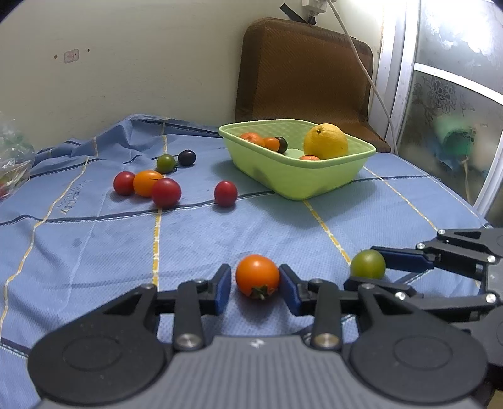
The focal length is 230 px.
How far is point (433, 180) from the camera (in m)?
0.351
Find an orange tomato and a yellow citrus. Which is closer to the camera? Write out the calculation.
Orange tomato: at (256, 276), depth ~ 13.4 cm
Yellow citrus: at (324, 141), depth ~ 28.4 cm
Comparison: 13.4 < 28.4
Closer to the camera: orange tomato
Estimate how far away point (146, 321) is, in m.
0.069
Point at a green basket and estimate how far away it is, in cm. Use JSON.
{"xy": [314, 181], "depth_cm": 22.8}
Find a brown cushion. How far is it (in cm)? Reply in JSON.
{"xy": [301, 69], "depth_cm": 42.1}
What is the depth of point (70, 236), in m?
0.174
